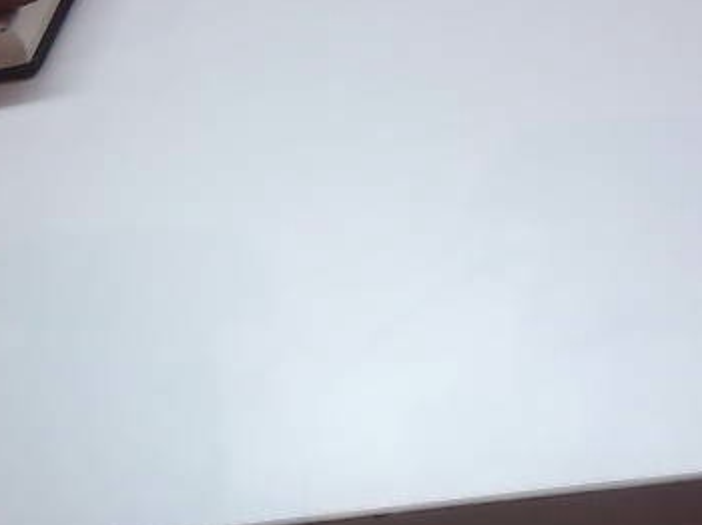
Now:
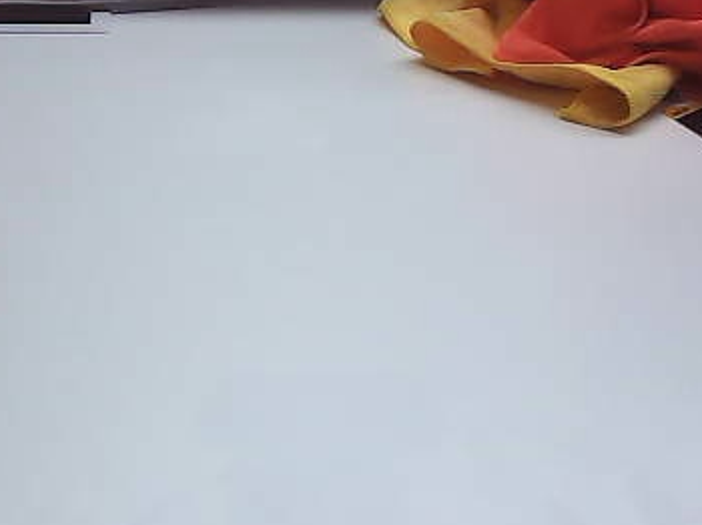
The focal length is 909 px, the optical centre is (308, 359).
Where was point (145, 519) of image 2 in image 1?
[559, 240]
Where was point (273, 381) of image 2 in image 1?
[691, 72]
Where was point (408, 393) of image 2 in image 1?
out of view
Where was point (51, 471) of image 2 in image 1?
[443, 199]
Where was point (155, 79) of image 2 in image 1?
out of view
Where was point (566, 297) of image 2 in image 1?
out of view
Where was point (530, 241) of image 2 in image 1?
out of view
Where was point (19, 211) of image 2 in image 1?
out of view
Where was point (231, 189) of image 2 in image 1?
out of view
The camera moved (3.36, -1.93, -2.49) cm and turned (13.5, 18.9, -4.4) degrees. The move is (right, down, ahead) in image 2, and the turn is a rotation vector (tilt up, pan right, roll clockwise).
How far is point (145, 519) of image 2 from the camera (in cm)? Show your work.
Match in image 1: (559, 240)
Lens distortion: small
Corrected for the turn = (559, 240) rotated by (-13.5, -18.9, 4.4) degrees = (252, 465)
Parallax in x = 252 - 145 = 107 px
Pixels from centre = 252 - 308 = -56 px
Depth = (focal length * move right - pixels from centre * move ahead) / parallax = (909 * 3.36 - (-56) * (-2.49)) / 107 = (3054.24 - 139.44) / 107 = 2914.8 / 107 = 27.2 cm
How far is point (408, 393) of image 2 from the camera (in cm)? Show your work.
Match in image 1: out of view, so can't triangulate
Depth by eye: about 33.5 cm
